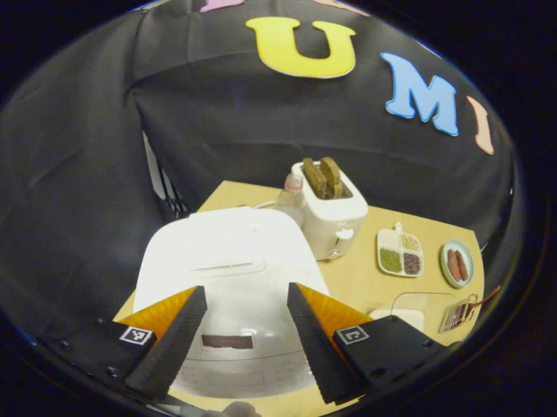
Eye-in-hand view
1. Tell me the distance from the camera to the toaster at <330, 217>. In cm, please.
From the viewpoint of this photo, the toaster at <330, 217> is 35.9 centimetres away.
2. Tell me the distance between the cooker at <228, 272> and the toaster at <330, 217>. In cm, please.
Going straight from the cooker at <228, 272> to the toaster at <330, 217> covers 23.6 centimetres.
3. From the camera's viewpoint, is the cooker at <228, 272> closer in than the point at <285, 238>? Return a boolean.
True
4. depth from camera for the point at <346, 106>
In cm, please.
The distance between the lens and the point at <346, 106> is 48.2 centimetres.
